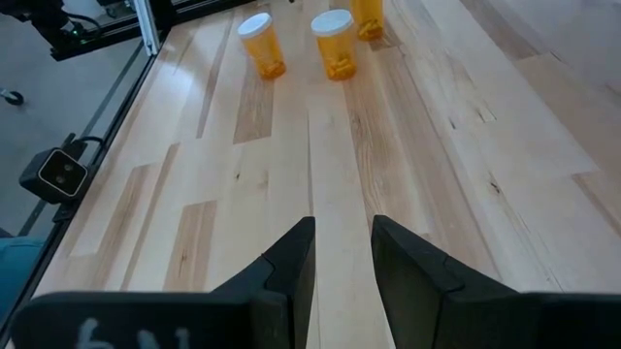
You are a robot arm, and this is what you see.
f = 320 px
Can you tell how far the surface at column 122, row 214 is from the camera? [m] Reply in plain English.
It's about 0.334 m away.
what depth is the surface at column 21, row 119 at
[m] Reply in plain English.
Looks like 2.595 m.
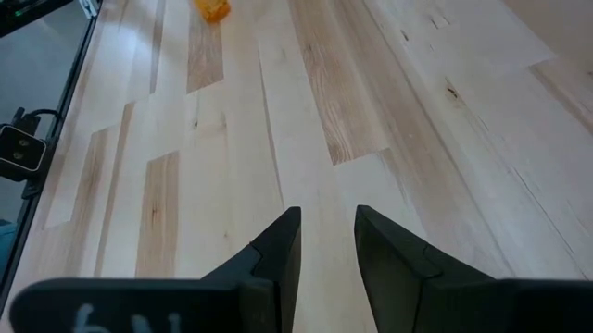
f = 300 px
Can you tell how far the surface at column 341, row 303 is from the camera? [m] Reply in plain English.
It's about 0.182 m away.
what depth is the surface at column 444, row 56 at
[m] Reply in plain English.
Looks like 0.243 m.
